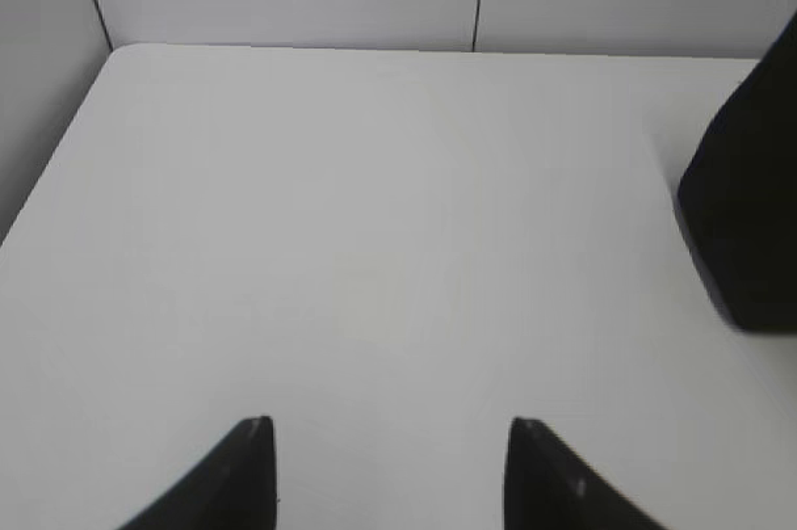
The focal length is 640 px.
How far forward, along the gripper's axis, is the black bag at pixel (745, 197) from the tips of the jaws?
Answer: Approx. 0.305 meters.
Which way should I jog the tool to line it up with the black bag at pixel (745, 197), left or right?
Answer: Right.
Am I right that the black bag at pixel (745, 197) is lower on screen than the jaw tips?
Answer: No.
